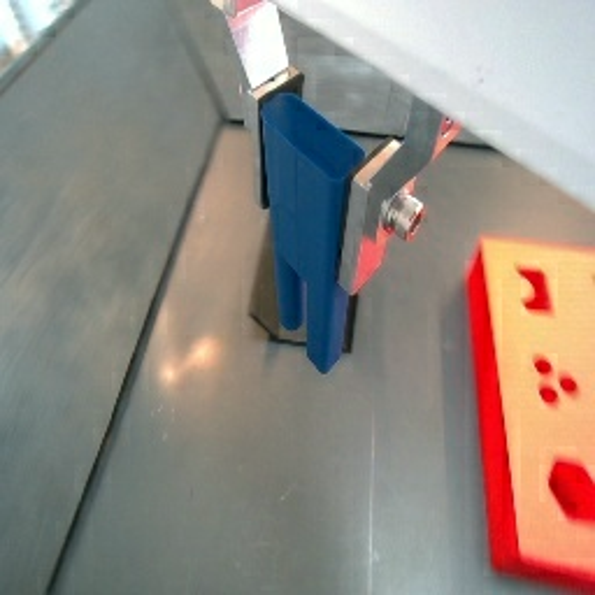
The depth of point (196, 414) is 14.0 in.
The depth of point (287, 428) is 13.6 in.
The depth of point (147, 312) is 15.8 in.
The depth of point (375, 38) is 3.1 in.
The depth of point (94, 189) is 15.7 in.
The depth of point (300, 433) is 13.5 in.
